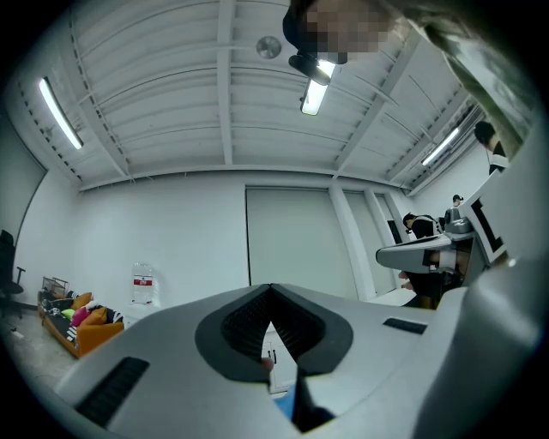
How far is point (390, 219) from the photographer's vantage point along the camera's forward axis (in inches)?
95.68

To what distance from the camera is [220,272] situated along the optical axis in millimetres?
1293

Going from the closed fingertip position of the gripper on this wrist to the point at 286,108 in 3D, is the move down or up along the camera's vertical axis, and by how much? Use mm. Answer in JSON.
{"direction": "up", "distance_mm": 1435}

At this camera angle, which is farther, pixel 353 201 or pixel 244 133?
pixel 353 201

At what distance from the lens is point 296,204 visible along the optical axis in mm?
2055

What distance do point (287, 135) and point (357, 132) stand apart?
111.1 cm

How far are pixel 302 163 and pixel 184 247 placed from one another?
211.2 cm

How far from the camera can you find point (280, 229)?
1.814 metres

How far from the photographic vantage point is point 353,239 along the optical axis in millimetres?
1818

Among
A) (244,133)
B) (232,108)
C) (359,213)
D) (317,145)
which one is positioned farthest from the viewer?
(359,213)

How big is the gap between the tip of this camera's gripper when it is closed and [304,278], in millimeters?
1662

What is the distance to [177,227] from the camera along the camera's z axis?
1367mm

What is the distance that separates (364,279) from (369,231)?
3.217ft

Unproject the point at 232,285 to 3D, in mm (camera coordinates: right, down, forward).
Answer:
(-442, 660, 1264)

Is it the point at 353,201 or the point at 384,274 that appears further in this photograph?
the point at 353,201

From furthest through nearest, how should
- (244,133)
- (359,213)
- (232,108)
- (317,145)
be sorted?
1. (359,213)
2. (317,145)
3. (244,133)
4. (232,108)

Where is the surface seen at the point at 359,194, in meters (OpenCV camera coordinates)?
(1.894, -0.637, 2.505)

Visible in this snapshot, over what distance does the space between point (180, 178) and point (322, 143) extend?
225.0cm

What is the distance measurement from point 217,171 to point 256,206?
0.813 metres

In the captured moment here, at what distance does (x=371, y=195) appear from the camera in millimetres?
2354

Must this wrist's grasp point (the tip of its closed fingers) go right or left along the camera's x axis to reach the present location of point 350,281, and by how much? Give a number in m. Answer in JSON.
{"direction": "right", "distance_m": 1.141}

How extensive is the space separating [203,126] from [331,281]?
2633 millimetres

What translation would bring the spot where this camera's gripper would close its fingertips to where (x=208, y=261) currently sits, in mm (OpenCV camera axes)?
(-730, 366, 1196)

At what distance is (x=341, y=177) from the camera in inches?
92.88

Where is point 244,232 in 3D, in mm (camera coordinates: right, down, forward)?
(-350, 119, 1549)

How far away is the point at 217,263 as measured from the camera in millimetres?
1321

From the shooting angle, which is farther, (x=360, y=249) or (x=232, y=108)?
(x=360, y=249)
